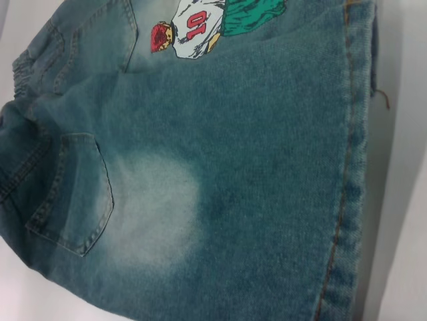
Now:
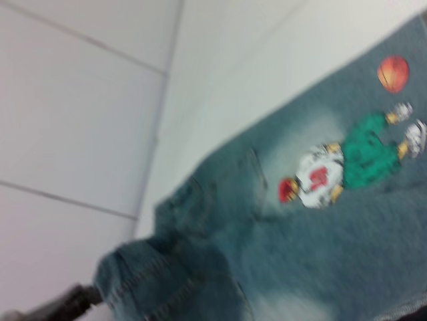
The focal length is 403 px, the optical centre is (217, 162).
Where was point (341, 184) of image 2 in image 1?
[219, 31]
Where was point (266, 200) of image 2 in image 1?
[136, 50]
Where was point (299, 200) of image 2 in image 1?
[173, 49]
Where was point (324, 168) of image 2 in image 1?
[204, 13]
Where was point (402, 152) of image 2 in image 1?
out of view
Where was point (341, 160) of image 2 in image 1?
[222, 2]
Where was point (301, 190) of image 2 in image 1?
[176, 38]
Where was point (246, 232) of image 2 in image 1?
[109, 85]
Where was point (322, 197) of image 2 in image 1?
[197, 46]
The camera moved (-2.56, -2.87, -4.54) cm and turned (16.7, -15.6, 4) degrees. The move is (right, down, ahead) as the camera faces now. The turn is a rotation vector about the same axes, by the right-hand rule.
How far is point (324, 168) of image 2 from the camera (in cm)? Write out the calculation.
In image 1: (204, 13)
Lens distortion: small
Corrected for the turn = (204, 13) rotated by (-16.7, 15.6, -4) degrees = (308, 133)
Disparity in y = 133 − 168 = -35 px
Pixels from centre = 133 − 162 = -29 px
Depth = (focal length × move down − pixels from centre × move ahead) ÷ disparity = (403 × (-2.87) − (-29) × (-4.54)) ÷ (-35) = (-1156.61 − 131.66) ÷ (-35) = -1288.27 ÷ (-35) = 36.8 cm
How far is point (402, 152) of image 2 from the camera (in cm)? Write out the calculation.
In image 1: out of view, so can't triangulate
Depth by eye ≈ 29.6 cm
